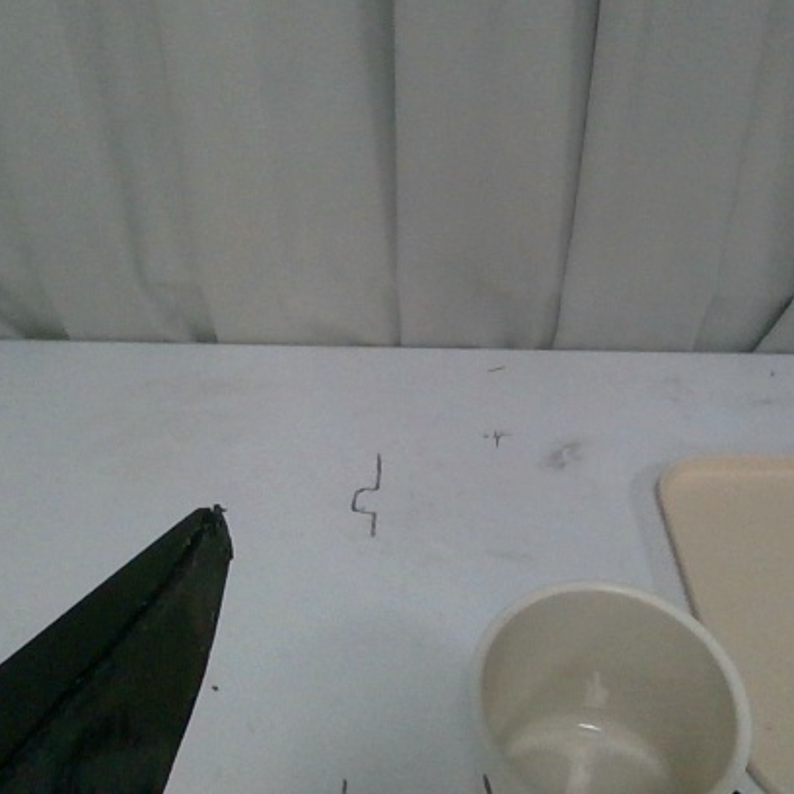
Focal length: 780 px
From the jaws, how far left or right is the mug at (613,699)? No need to be exact. Use a full sentence.
Answer:
The side offset from the fingertips to the mug at (613,699) works out to 0.06 m right.
Quick check: fingertips to the mug at (613,699), along the approach axis, how far? No need to be exact. Use a full sentence.
Answer:
The axial distance from the jaws to the mug at (613,699) is 0.13 m.
Which way in the onboard image, up or down, gets the tool pointing at the mug at (613,699)? Use a full sentence.
Answer:
For the fingers to point right at the mug at (613,699), the wrist-cam view says move down.
